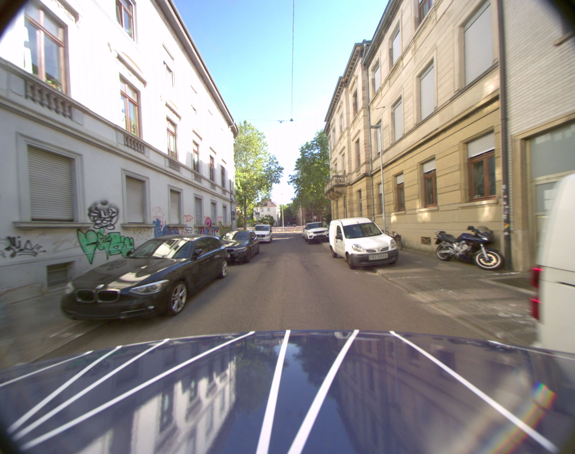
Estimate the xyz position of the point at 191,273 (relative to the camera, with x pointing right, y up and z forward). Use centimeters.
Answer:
(-212, -96, 439)

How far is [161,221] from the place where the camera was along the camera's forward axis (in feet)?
31.3

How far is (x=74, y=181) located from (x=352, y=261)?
8587 mm

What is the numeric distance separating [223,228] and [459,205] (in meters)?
16.4

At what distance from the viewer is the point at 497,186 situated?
222 inches

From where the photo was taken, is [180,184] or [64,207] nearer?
[64,207]

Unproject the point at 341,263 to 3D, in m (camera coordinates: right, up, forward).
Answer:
(2.35, -1.48, 8.90)

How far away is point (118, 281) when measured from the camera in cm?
350

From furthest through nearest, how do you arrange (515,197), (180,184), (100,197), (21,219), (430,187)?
(180,184) > (430,187) > (100,197) > (515,197) > (21,219)

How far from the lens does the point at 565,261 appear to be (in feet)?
4.09

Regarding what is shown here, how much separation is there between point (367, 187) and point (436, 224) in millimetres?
6563

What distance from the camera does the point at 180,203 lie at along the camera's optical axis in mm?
11268

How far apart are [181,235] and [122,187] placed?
424cm

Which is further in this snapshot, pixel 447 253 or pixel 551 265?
pixel 447 253

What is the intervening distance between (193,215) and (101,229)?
6186mm

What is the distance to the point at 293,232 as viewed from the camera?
1593 inches

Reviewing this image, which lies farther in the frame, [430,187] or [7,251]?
[430,187]

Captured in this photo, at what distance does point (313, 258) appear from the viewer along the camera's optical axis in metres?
10.3

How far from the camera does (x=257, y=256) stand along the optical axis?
11891 mm

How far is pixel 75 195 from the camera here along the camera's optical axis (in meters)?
5.74

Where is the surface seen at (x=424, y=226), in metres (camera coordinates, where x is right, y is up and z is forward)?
(5.95, 0.12, 8.83)

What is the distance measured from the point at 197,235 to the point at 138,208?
504 cm

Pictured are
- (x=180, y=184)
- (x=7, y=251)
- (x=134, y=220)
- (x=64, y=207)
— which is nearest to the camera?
(x=7, y=251)
